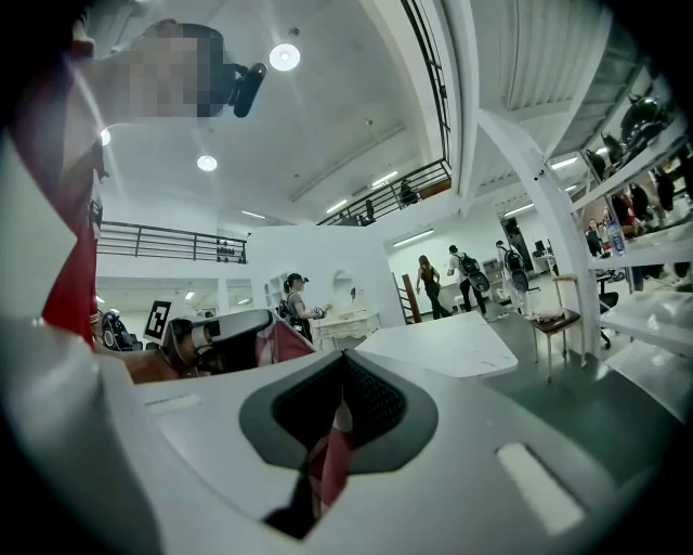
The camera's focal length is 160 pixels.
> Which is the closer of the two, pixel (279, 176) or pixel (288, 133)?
Pixel (288, 133).
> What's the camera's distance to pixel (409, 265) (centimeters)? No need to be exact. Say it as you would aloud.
Four hundred twenty-three centimetres.
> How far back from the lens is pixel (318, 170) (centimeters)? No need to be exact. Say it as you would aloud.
Four hundred fifty-one centimetres.
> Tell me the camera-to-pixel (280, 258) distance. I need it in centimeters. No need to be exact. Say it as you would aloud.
Two hundred seventy-seven centimetres.
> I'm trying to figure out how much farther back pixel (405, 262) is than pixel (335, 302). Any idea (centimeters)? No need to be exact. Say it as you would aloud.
One hundred ninety-nine centimetres.
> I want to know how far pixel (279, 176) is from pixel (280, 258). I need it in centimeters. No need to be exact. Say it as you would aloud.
Three hundred fourteen centimetres.
